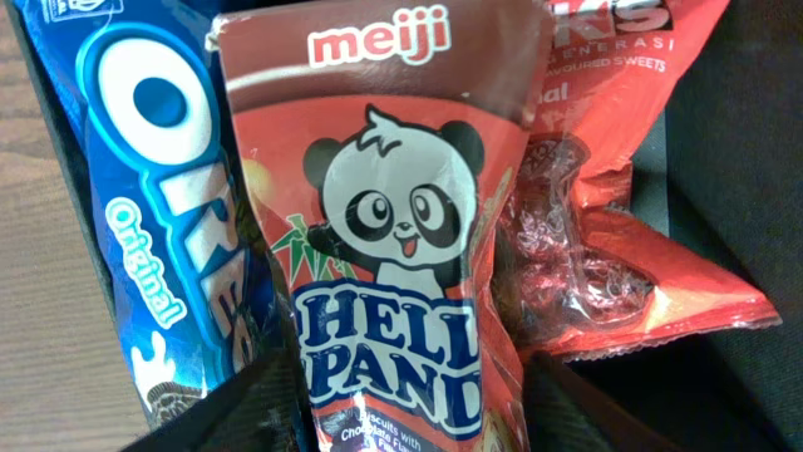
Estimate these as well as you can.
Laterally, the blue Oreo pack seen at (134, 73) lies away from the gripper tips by 6 cm to the left.
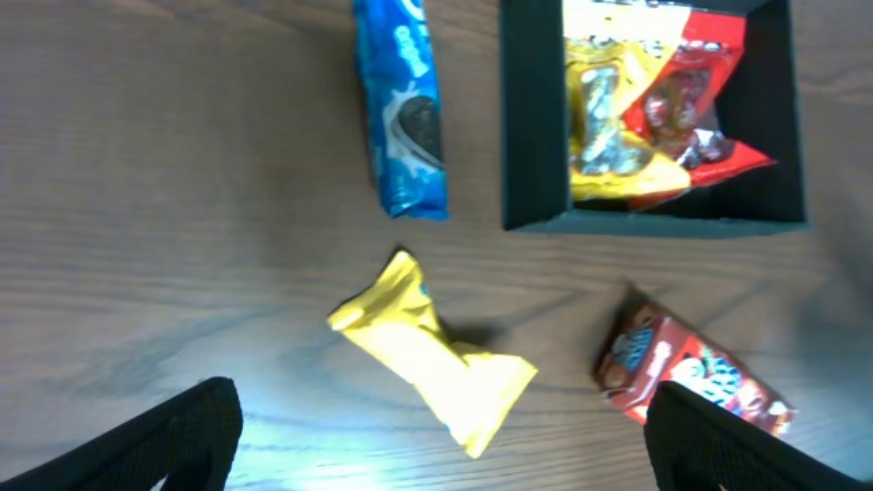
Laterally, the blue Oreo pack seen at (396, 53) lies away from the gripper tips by 3 cm to the left.
